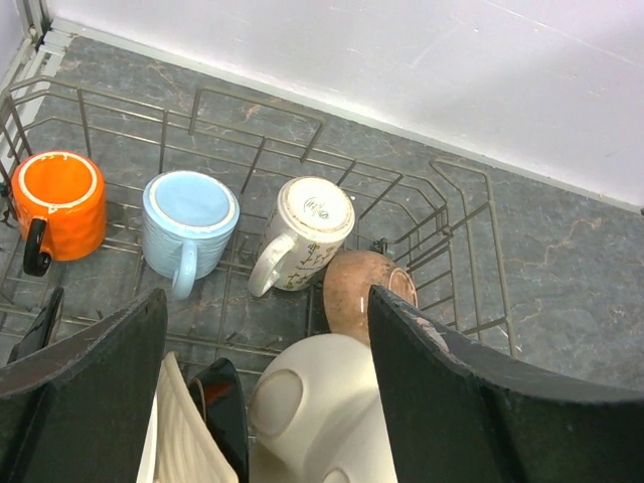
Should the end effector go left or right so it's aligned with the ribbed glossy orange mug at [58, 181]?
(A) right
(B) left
B
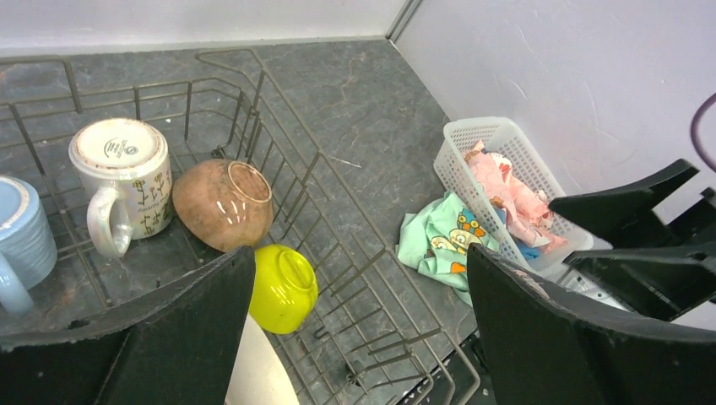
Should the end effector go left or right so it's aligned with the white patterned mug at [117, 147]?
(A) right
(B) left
B
